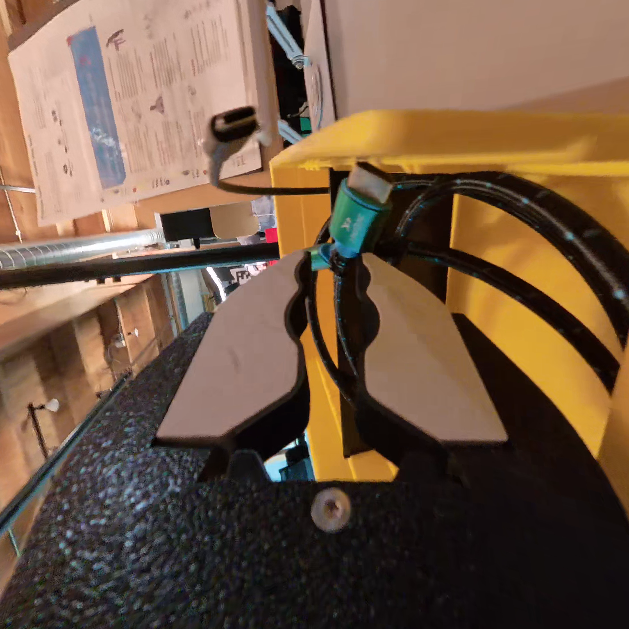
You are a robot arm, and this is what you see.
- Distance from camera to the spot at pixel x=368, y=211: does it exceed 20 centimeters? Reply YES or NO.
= NO.
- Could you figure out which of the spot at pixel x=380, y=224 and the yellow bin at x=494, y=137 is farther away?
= spot at pixel x=380, y=224
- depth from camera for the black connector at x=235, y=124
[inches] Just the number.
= 3.0
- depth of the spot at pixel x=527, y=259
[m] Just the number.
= 0.140
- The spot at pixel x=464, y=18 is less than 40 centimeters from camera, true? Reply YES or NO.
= YES.
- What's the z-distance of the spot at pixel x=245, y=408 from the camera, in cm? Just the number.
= 7.1
